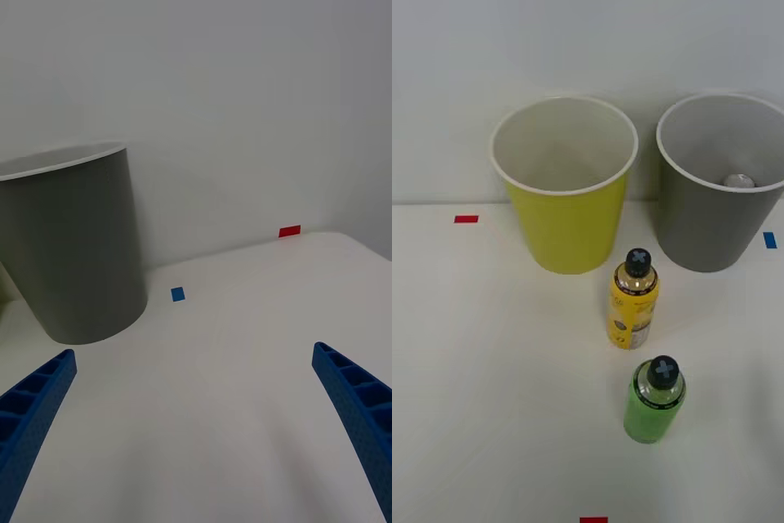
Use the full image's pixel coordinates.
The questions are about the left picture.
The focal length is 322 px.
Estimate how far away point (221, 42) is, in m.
0.452
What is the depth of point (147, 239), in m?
0.571
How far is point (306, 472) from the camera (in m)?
0.249
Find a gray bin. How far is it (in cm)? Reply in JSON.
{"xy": [77, 245], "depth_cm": 35.6}
